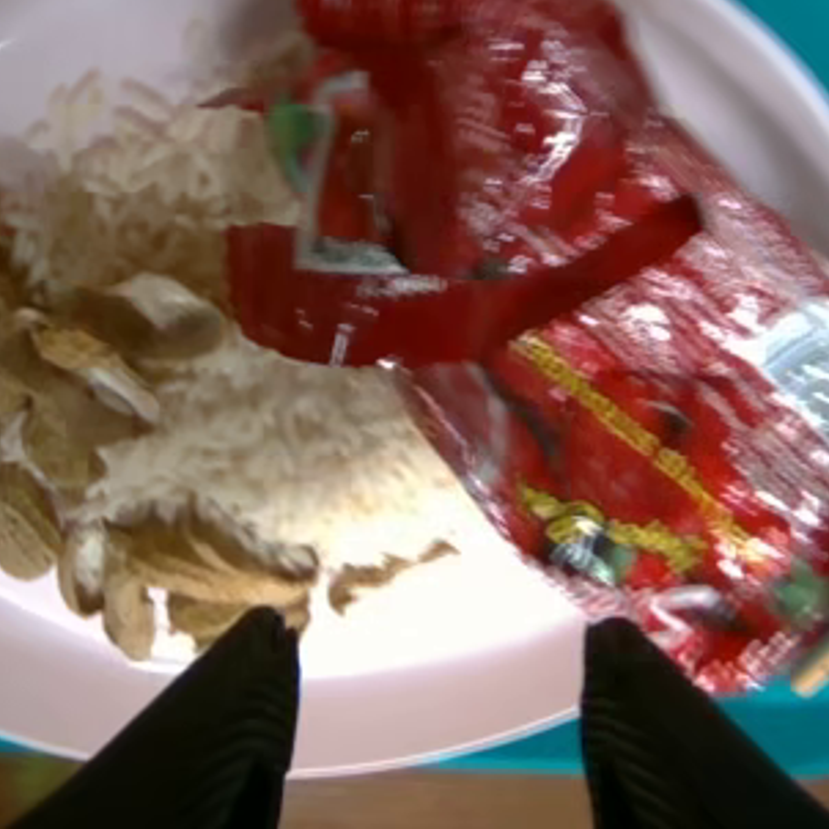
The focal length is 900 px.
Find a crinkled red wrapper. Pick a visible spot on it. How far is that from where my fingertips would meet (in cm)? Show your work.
Where the fingertips would meet: pixel (433, 653), depth ≈ 9.5 cm
Crinkled red wrapper: pixel (673, 404), depth ≈ 12.0 cm
Ahead = object depth - fingertip depth = 12.0 - 9.5 = 2.5 cm
Right of the fingertips ≈ 3.2 cm
Down from the fingertips ≈ -2.5 cm
Straight-line distance = sqrt(ahead^2 + right^2 + down^2) = sqrt(2.5^2 + 3.2^2 + (-2.5)^2) = 4.8 cm
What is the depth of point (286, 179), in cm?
11.1
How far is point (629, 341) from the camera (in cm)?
11.3
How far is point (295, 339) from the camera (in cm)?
11.3
